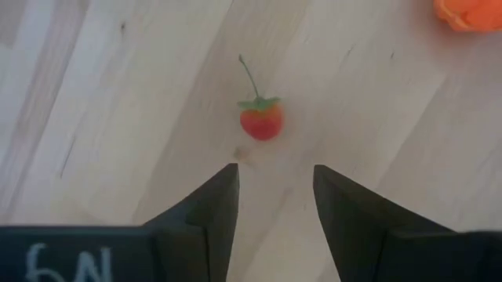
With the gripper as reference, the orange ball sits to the right.
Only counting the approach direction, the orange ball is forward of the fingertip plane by 0.05 meters.
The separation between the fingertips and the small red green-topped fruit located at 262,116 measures 0.06 meters.
